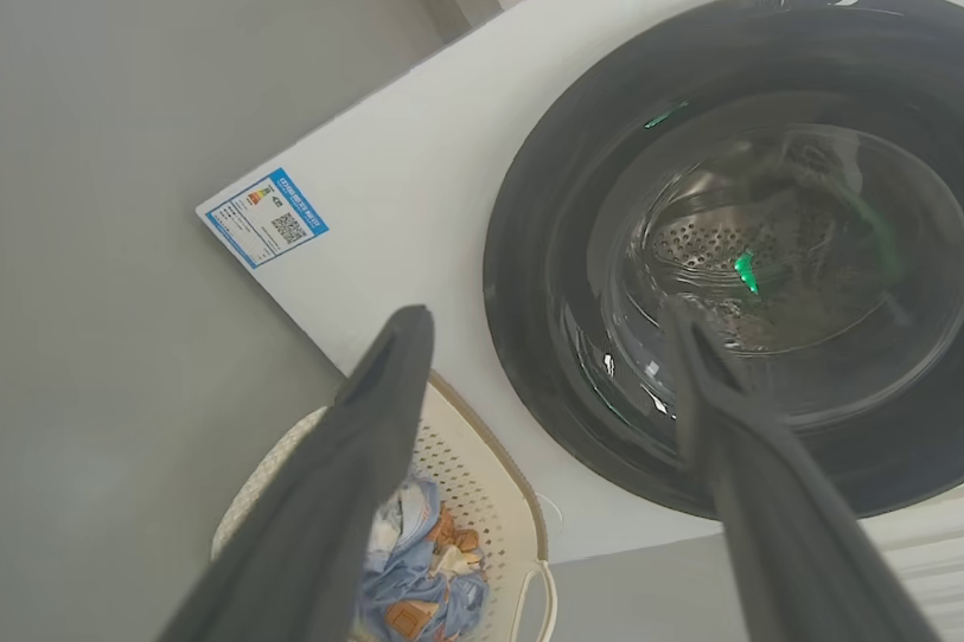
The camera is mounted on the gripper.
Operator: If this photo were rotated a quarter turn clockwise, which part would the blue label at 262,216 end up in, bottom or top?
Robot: Top
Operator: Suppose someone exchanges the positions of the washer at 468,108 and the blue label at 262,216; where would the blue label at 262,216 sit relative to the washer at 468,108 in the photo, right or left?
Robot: Right
